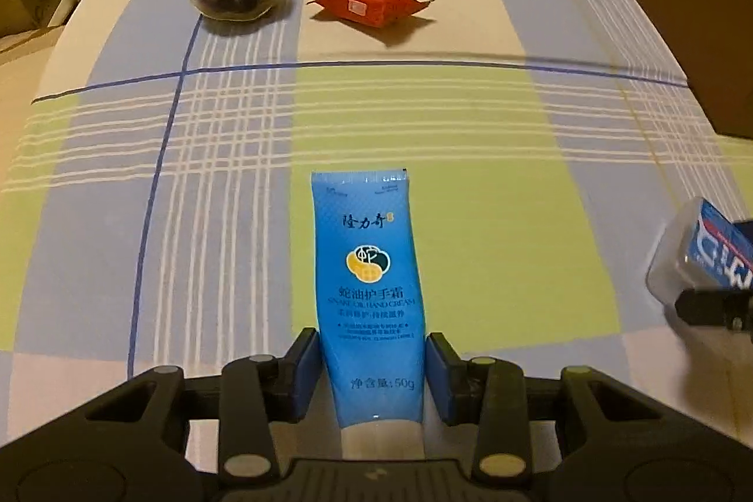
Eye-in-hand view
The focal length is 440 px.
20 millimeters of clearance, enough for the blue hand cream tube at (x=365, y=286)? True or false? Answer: false
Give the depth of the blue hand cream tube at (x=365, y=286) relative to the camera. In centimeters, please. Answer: 15
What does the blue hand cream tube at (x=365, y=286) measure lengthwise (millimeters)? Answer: 92
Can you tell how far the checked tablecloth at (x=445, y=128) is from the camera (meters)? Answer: 0.22
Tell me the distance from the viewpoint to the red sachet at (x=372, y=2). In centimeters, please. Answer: 23
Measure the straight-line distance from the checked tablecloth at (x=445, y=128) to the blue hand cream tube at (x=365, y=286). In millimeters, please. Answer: 110
